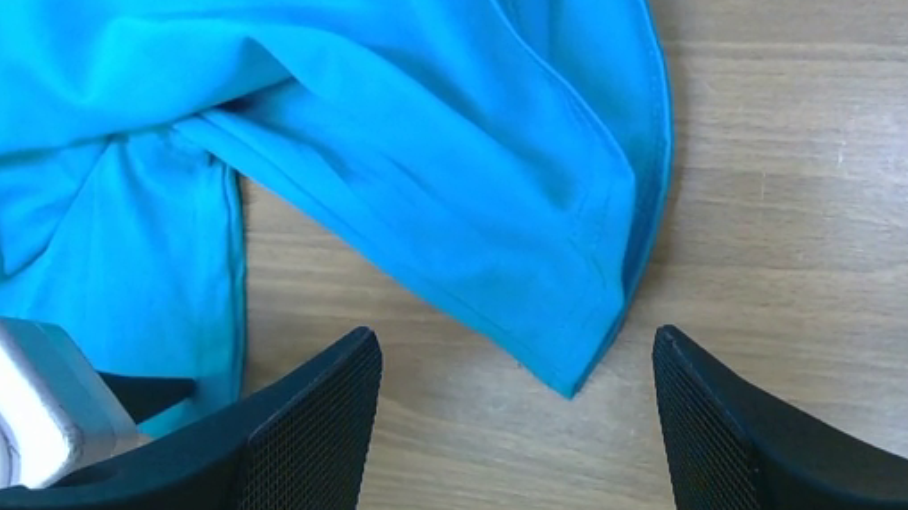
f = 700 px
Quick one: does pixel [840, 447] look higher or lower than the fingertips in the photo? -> lower
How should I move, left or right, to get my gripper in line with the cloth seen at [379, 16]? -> left
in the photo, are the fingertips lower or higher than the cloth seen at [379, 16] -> lower
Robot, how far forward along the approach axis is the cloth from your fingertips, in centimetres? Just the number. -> 16.0
